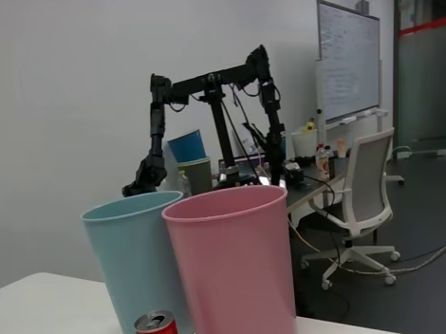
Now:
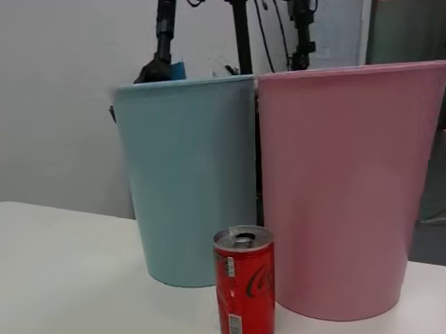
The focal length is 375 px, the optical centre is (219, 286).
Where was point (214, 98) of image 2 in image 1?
[143, 222]
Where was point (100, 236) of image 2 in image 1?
[100, 304]
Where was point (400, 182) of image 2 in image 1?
[255, 279]
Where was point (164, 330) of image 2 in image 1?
out of view
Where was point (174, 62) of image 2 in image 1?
[193, 128]
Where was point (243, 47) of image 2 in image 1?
[222, 136]
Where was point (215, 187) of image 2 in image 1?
[154, 278]
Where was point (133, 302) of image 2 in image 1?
out of view
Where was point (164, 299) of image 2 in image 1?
out of view
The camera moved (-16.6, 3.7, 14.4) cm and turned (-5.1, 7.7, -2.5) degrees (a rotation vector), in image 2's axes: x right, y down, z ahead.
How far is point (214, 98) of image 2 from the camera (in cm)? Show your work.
Match in image 1: (143, 222)
Lens distortion: small
Without the rotation = (143, 222) rotated by (5.1, -7.7, 2.5) degrees = (90, 179)
Disparity in x = 90 - 214 = -124 px
Pixels from centre = 90 - 219 = -129 px
Depth = (focal length · move right - pixels from centre · move ahead) / disparity = (375 · (-16.6) - (-129) · 14.4) / (-124) = (-6225 - (-1857.6)) / (-124) = -4367.4 / (-124) = 35.2 cm
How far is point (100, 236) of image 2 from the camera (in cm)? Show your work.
Match in image 1: (100, 304)
Lens distortion: small
Without the rotation = (100, 304) rotated by (5.1, -7.7, 2.5) degrees = (42, 264)
Disparity in x = 42 - 100 = -58 px
Pixels from centre = 42 - 219 = -177 px
Depth = (focal length · move right - pixels from centre · move ahead) / disparity = (375 · (-16.6) - (-177) · 14.4) / (-58) = (-6225 - (-2548.8)) / (-58) = -3676.2 / (-58) = 63.4 cm
